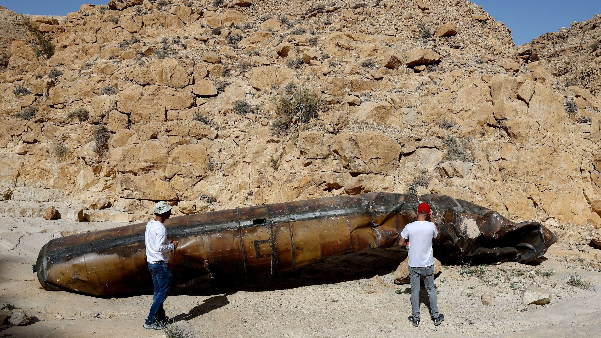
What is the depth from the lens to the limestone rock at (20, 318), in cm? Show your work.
Opposite edges: (8, 319), (30, 319)
Actual size parallel to the image plane ≈ 27.0 cm
Apparent size = 30 − 8 = 22 px
Focal length ≈ 340 px
Distance from the camera = focal length × actual size ÷ apparent size = 340 × 27.0 ÷ 22 = 417.3 cm
